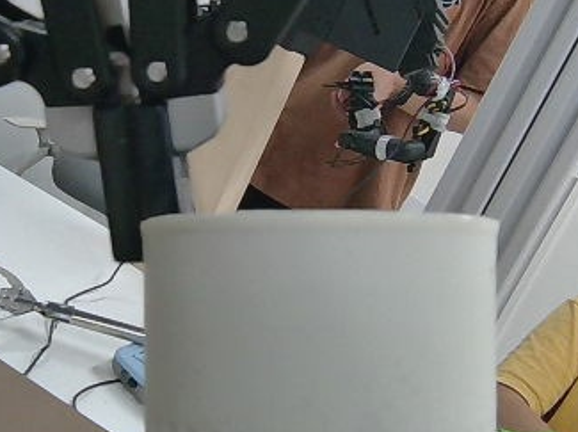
I'd like the distance from the camera to point (79, 271). A rough figure will do. Tell me briefly.
Answer:
The camera is separated from point (79, 271) by 114 cm.
Can you tell how far point (338, 418) is from the camera? A rough figure will do. Tell me briefly.
Answer:
Point (338, 418) appears at a camera distance of 15 cm.
I need to know which of point (548, 342) and point (256, 258) is farther from the camera. Tell me briefly.
Answer:
Between point (256, 258) and point (548, 342), the one that lies farther from the camera is point (548, 342).
Determine whether point (289, 20) is located at a distance greater than 7 cm from the camera. Return a boolean.
Answer:
true
Does point (22, 271) appear closer to the camera than point (212, 189) in this picture? Return a boolean.
Answer:
true
